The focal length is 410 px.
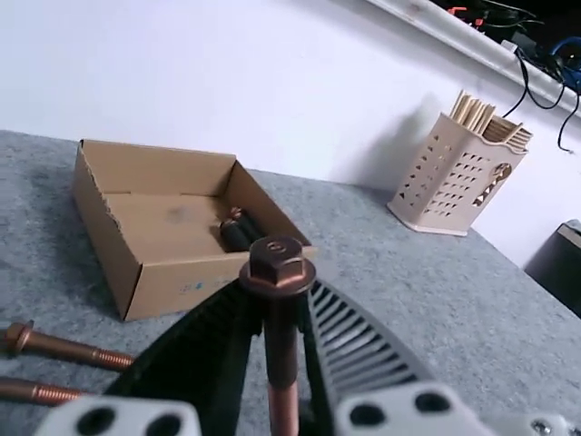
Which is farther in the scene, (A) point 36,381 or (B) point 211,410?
(A) point 36,381

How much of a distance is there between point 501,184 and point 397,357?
24.83 inches

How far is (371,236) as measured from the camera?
0.53 meters

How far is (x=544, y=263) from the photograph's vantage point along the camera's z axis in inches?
45.83

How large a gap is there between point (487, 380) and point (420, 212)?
270 millimetres

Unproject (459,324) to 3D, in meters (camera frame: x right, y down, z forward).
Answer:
(0.179, 0.114, 0.435)

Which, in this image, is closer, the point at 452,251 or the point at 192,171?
the point at 192,171

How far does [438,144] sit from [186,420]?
1.883ft

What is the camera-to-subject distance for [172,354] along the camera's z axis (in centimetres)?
9.4

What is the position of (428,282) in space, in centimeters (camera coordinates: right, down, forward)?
(16.3, 7.7, 48.8)

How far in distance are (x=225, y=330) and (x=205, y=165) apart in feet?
1.07

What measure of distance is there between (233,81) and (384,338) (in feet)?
1.40

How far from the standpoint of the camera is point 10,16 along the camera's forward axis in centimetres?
34.6

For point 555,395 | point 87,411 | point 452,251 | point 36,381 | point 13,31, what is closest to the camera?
point 87,411

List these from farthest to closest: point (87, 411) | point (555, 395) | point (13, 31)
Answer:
point (555, 395) > point (13, 31) > point (87, 411)

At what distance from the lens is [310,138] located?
1.863ft

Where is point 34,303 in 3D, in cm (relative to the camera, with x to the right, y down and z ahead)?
(-15.7, 5.3, 25.1)

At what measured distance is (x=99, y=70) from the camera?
40.1 centimetres

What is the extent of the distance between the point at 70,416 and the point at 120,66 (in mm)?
406

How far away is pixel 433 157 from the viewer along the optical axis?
1.919 feet

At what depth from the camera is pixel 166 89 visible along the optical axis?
0.44 m

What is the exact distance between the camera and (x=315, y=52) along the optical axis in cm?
49.6

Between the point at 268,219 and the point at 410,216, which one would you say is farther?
the point at 410,216
